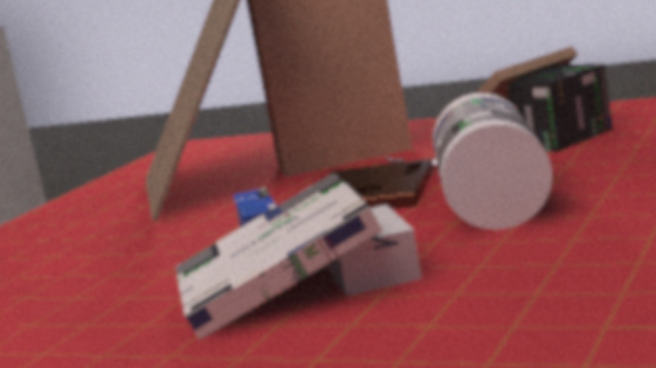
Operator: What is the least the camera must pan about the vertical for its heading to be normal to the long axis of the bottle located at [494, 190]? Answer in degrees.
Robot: 87 deg
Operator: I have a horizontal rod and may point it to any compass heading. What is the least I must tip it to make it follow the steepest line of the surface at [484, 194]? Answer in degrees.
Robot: 90 deg
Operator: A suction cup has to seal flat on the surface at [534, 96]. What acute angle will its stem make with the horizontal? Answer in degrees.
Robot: 0 deg
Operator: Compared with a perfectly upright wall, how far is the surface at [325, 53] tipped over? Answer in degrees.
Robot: 0 deg
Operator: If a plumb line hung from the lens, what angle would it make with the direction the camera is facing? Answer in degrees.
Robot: 77 deg
